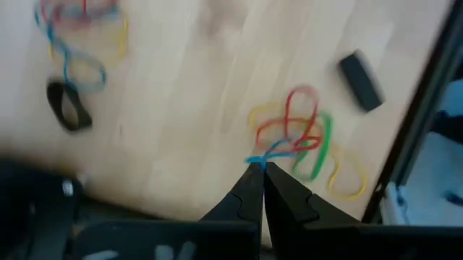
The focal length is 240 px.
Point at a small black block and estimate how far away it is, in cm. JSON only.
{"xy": [361, 81], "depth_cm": 22.2}
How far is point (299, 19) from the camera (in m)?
0.23
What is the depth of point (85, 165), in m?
0.23
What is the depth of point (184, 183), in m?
0.24
